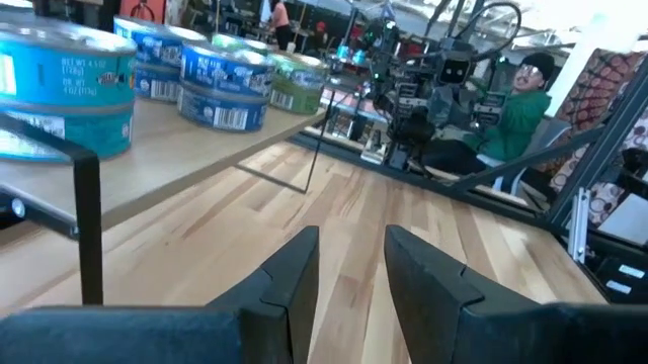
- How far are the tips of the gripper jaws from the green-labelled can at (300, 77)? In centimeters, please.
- 34.6 cm
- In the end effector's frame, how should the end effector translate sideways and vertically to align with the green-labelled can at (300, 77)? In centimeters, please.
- left 4.4 cm / up 4.2 cm
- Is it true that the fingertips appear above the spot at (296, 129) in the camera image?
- no
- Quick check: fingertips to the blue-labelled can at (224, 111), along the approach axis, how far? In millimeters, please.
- 201 mm
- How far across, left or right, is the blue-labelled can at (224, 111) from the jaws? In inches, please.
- left 4.0 in
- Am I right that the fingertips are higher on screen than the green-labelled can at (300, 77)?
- no
